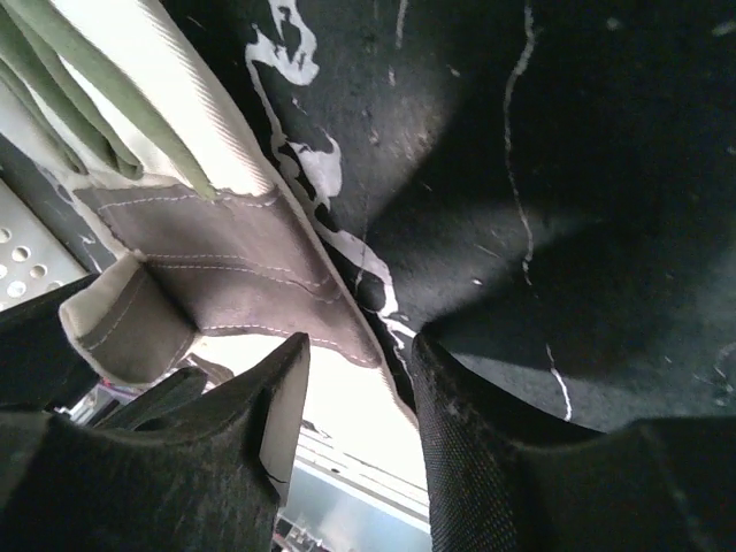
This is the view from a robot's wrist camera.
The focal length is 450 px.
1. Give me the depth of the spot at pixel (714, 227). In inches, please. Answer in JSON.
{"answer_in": 3}
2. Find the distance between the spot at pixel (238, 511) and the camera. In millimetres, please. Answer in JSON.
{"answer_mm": 64}
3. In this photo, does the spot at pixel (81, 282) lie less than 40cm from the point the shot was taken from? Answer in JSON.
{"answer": true}
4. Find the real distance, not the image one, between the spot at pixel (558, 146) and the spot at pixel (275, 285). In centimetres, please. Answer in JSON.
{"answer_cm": 10}
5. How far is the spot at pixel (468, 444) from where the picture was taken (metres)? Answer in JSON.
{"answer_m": 0.07}
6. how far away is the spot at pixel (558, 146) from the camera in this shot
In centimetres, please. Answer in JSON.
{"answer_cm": 8}
